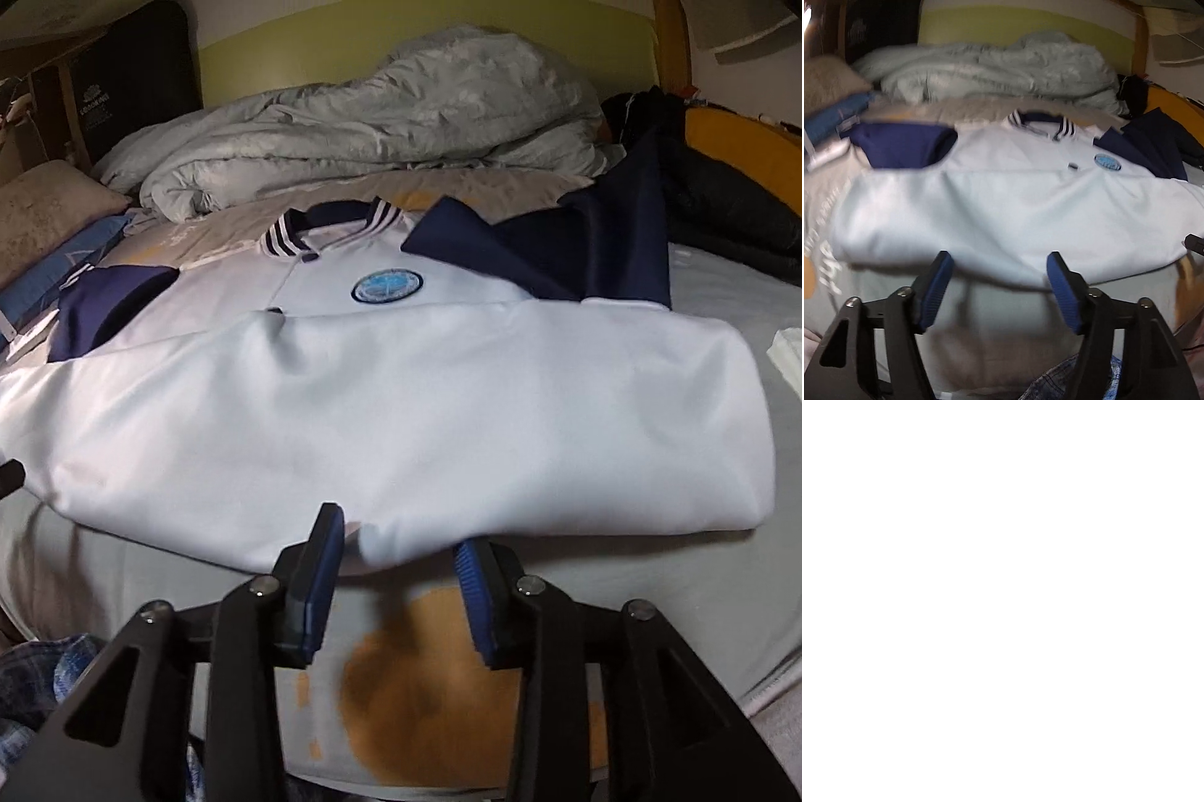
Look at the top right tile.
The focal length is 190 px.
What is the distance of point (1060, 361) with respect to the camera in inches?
4.40

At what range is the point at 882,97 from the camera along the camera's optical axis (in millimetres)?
677

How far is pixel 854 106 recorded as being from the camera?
0.56m

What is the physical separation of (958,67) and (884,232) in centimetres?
72.0

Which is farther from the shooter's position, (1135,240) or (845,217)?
(1135,240)

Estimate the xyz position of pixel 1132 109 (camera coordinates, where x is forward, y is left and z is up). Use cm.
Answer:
(74.2, -68.4, 48.4)

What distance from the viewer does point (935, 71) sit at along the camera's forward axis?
588mm

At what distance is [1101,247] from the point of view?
0.17 m

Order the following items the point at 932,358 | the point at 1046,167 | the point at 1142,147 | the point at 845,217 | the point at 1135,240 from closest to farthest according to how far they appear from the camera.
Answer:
the point at 932,358 → the point at 845,217 → the point at 1135,240 → the point at 1046,167 → the point at 1142,147

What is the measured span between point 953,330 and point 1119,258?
0.554 feet

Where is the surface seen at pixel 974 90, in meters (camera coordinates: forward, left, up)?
(0.641, 0.109, 0.425)

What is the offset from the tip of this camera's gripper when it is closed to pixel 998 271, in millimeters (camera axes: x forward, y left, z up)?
(15, -1, -19)

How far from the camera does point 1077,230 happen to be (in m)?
0.18

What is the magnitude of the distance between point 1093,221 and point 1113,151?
10.77 inches

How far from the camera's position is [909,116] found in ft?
1.73

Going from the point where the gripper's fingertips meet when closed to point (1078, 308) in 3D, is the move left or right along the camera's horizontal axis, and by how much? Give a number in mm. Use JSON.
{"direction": "right", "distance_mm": 37}

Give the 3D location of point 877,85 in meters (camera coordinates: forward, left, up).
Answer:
(0.660, 0.626, 0.584)

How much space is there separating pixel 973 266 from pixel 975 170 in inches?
6.99

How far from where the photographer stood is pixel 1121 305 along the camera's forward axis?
2.66 inches

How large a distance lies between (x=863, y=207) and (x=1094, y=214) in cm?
24.1

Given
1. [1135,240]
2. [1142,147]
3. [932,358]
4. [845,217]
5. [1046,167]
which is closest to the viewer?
[932,358]

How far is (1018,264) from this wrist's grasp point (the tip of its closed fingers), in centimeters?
3.0

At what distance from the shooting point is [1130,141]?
0.44m

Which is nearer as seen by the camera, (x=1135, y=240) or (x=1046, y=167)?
(x=1135, y=240)

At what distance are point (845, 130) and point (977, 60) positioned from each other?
0.62 m

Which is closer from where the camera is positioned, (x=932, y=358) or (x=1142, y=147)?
(x=932, y=358)

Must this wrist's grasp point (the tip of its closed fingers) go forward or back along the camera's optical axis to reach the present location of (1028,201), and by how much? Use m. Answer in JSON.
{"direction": "forward", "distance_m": 0.075}
